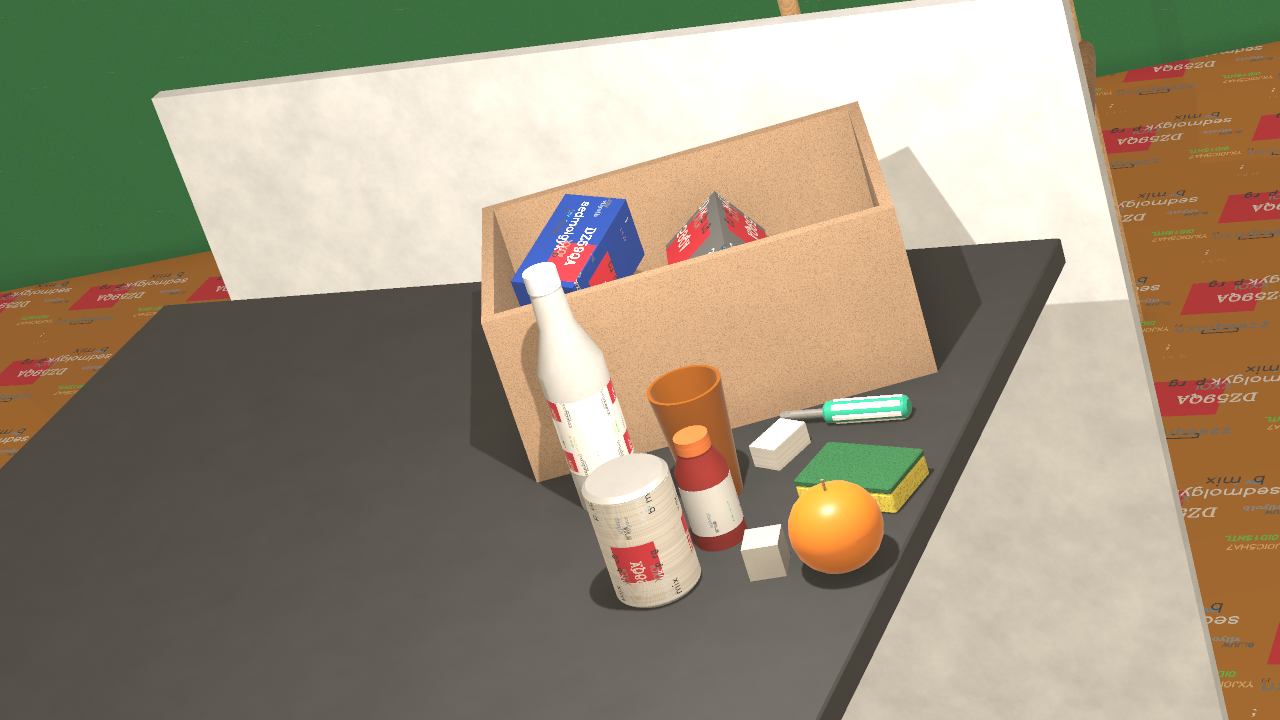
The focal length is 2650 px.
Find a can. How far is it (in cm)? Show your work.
Pixel: (641, 530)
Edge pixels: (617, 457), (666, 603)
Size in the image = √((666 − 617)² + (603 − 457)²) = 154 px
Real size ≈ 12.7 cm
Depth = focal length × real size ÷ size in the image = 2650 × 12.7 ÷ 154 = 218.5 cm
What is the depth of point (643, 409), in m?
2.406
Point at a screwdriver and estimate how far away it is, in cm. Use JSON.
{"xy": [858, 409], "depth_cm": 235.1}
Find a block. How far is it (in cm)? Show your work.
Pixel: (765, 552)
Edge pixels: (761, 527), (769, 578)
Size in the image = √((769 − 761)² + (578 − 527)²) = 52 px
Real size ≈ 4.3 cm
Depth = focal length × real size ÷ size in the image = 2650 × 4.3 ÷ 52 = 219.1 cm
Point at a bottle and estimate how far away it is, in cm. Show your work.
Pixel: (707, 491)
Edge pixels: (687, 427), (725, 549)
Size in the image = √((725 − 687)² + (549 − 427)²) = 128 px
Real size ≈ 11.1 cm
Depth = focal length × real size ÷ size in the image = 2650 × 11.1 ÷ 128 = 229.8 cm
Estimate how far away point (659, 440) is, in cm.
242.1
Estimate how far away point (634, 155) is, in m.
2.864
